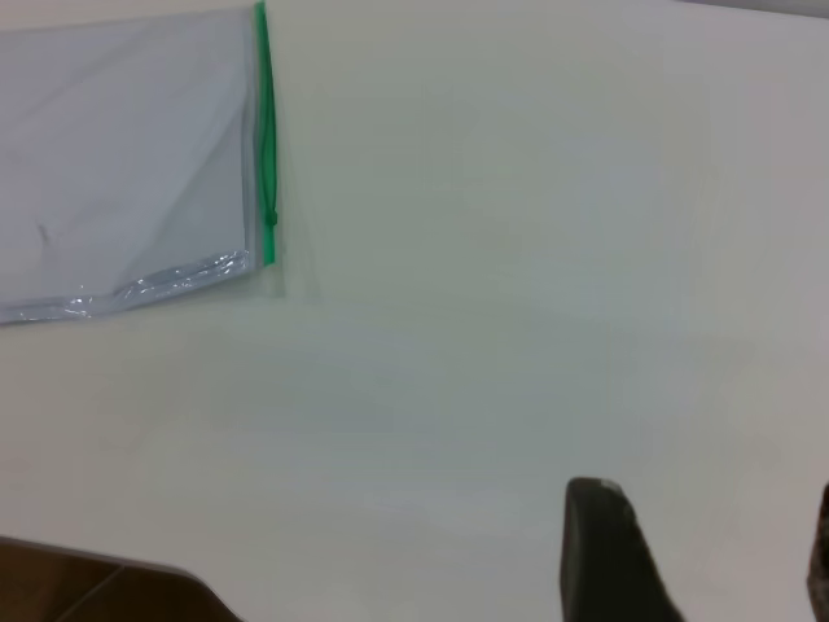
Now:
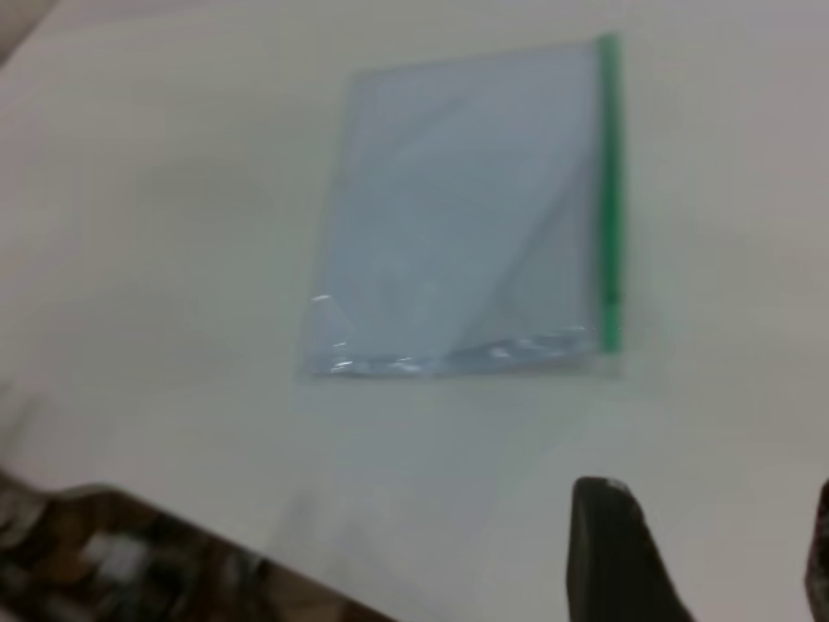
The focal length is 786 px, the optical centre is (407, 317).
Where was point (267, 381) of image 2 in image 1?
out of view
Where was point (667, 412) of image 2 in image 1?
[324, 314]
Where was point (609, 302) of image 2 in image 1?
[268, 227]
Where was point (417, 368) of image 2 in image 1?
[82, 302]
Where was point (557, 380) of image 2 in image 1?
[225, 298]
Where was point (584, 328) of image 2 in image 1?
[247, 251]
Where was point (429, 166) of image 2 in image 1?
[83, 114]
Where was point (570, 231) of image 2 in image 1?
[229, 168]
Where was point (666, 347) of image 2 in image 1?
[320, 261]
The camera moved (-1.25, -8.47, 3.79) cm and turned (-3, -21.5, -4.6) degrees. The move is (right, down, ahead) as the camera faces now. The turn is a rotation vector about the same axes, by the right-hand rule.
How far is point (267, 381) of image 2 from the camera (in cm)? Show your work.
In image 1: out of view, so can't triangulate
Estimated depth ≈ 57.4 cm
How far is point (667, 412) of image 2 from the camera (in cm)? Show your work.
In image 1: (324, 314)
Lens distortion: small
Without the rotation = (324, 314) rotated by (3, 21.5, 4.6) degrees = (627, 277)
Disparity in y = 277 − 412 = -135 px
Pixels from centre = 277 − 317 = -40 px
Depth = (focal length × move down − pixels from centre × move ahead) ÷ disparity = (786 × (-8.47) − (-40) × 3.79) ÷ (-135) = (-6657.42 − (-151.6)) ÷ (-135) = -6505.82 ÷ (-135) = 48.2 cm
